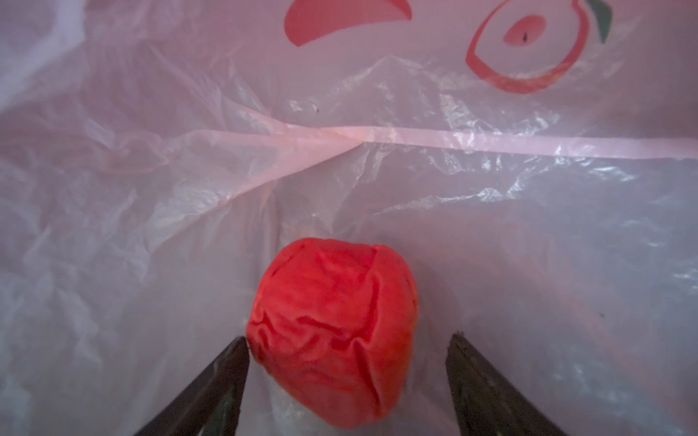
<question>How far off is the wrinkled red fruit at <316, 329> from whoever took this picture? I need it in centimeters. Tell me briefly.</question>
<answer>Looks like 8.7 cm.</answer>
<question>How far sideways must you move the gripper to be aligned with the wrinkled red fruit at <316, 329>? I need it in centimeters. Answer in a sentence.</question>
<answer>It's 0.9 cm to the left.</answer>
